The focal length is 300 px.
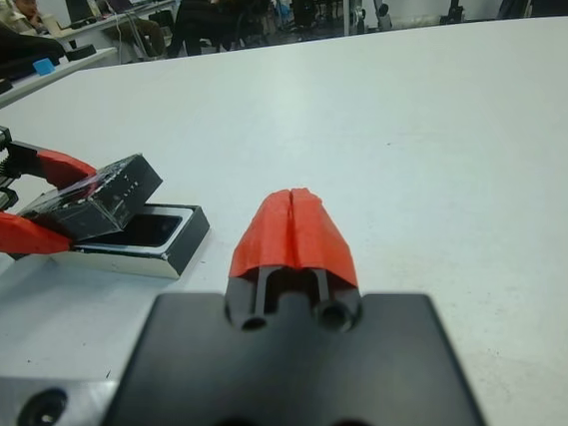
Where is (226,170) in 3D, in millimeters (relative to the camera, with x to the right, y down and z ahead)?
(-54, -40, 283)

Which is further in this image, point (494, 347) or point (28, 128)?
point (28, 128)

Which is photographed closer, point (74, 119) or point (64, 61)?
point (74, 119)

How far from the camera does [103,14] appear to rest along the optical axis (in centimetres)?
216.4

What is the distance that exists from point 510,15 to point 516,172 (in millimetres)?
3155

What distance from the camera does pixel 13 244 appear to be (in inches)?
7.12

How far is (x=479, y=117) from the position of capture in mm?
273

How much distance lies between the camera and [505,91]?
0.997ft

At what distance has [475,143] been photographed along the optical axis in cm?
24.3

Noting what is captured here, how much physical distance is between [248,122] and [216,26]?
2360mm

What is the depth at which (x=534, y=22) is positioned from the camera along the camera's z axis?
18.94 inches

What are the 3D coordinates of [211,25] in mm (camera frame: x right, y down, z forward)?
(-541, -1395, 2276)

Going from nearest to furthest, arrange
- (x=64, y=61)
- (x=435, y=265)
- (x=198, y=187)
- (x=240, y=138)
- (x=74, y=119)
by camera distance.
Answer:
(x=435, y=265) < (x=198, y=187) < (x=240, y=138) < (x=74, y=119) < (x=64, y=61)

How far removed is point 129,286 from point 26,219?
0.240 feet

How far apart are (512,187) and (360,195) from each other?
0.098 meters

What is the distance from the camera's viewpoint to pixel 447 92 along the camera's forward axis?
12.90 inches

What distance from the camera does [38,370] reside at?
0.508 feet

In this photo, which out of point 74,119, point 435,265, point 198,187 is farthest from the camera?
point 74,119

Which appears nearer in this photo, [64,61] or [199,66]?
[199,66]

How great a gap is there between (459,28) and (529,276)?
54.9 centimetres

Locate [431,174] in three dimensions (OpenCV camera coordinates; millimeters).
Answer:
(110, -29, 221)

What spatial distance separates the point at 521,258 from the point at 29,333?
28.2cm

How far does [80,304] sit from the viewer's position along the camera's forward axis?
186 millimetres
